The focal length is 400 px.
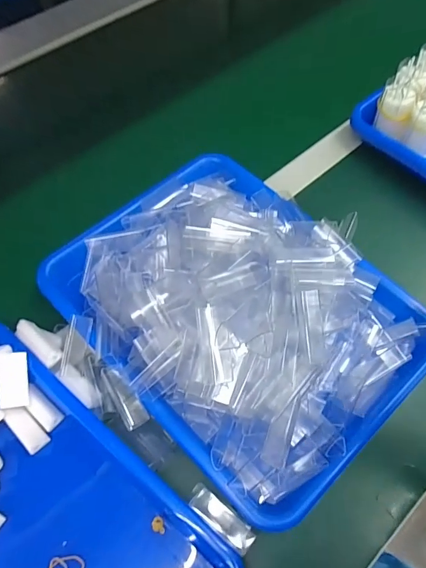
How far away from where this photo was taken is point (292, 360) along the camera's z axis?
1.149 ft

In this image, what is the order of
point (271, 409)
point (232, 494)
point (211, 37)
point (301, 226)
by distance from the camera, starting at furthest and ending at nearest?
1. point (211, 37)
2. point (301, 226)
3. point (271, 409)
4. point (232, 494)

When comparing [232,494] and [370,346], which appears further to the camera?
[370,346]

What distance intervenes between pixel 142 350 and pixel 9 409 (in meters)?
0.122

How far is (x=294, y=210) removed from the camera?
43.1 centimetres

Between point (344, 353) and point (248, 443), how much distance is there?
0.392ft

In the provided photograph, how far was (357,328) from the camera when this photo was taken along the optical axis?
35.5 centimetres

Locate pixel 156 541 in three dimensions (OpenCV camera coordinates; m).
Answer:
(-0.043, 0.203, 0.292)

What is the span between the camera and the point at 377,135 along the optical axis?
0.493 meters

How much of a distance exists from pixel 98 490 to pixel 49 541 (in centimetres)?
5.1

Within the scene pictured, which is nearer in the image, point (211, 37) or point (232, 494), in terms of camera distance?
point (232, 494)

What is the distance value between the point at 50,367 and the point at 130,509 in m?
0.138

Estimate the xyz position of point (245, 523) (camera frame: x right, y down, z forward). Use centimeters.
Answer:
(2.6, 18.3, 28.1)

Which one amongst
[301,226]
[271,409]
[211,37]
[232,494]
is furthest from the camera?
[211,37]

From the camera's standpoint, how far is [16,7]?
2.417 ft

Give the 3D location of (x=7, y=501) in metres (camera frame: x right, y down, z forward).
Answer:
(-0.165, 0.179, 0.317)

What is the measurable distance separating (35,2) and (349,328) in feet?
2.538

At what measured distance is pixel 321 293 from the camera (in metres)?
0.362

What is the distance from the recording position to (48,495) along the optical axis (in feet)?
1.052

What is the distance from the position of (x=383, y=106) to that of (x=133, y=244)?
32.1 centimetres

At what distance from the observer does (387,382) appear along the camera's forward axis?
33.9 cm

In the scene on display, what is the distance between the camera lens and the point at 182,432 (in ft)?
1.044
